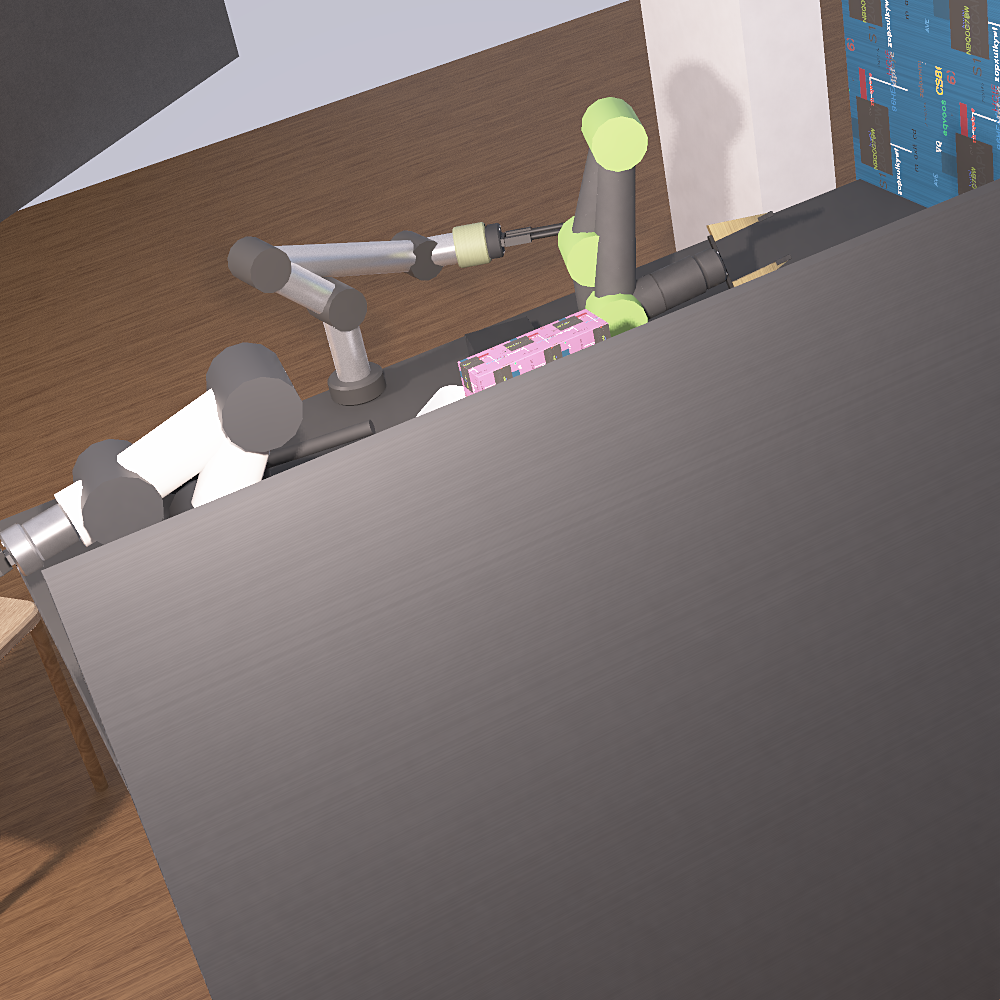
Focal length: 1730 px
Q1. I wonder if the surface at (278, 460) is further away from the camera than the surface at (457, 676). (yes/no)
A1. Yes.

Q2. How far do you reckon the surface at (668, 657) is from the surface at (33, 511)?
A2. Around 1.10 meters.

Q3. What distance separates the surface at (961, 359) from the camera?
A3. Around 2.10 meters.

Q4. Checking: how far is the surface at (278, 460) from the surface at (961, 359)?
A4. Around 0.96 meters.

Q5. How far away from the viewer does the surface at (420, 319) sit?
A5. Around 5.15 meters.

Q6. Give the depth of the surface at (447, 257) relative to the camera.
A6. Around 2.93 meters.

